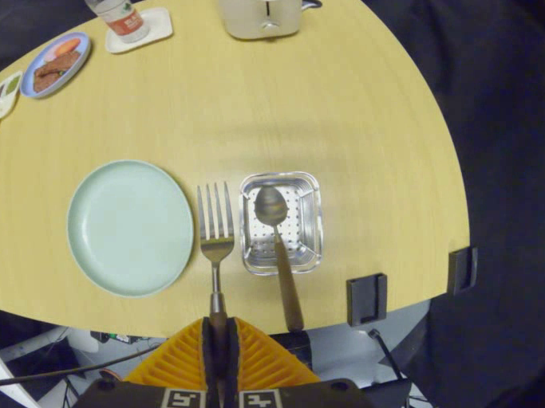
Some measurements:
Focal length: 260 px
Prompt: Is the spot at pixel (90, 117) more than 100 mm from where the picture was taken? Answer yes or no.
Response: yes

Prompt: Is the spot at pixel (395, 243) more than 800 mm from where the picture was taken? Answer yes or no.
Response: no

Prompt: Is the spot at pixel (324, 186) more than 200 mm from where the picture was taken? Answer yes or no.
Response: yes

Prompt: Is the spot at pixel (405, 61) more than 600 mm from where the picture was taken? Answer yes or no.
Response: no

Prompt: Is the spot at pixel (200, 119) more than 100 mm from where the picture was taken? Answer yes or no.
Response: yes

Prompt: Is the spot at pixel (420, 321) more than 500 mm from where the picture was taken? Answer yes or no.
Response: yes

